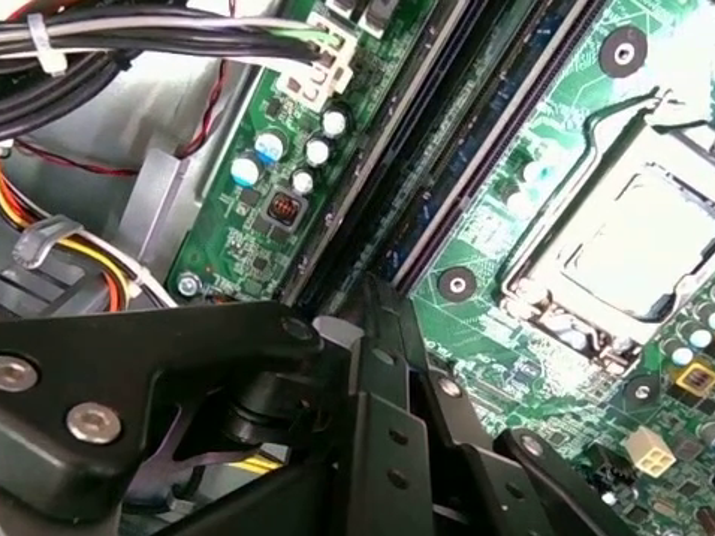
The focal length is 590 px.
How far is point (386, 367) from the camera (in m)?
0.121
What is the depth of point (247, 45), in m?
0.120
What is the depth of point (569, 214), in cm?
17.0
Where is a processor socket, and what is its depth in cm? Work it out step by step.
Position in the image: (646, 217)
Edge pixels: (570, 346), (696, 144)
Size in the image = sqrt((696 - 570)**2 + (346 - 144)**2) = 238 px
Real size ~ 6.6 cm
Distance = focal length * real size / size in the image = 590 * 6.6 / 238 = 16.4 cm
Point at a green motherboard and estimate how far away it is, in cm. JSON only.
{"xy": [241, 246], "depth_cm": 18.4}
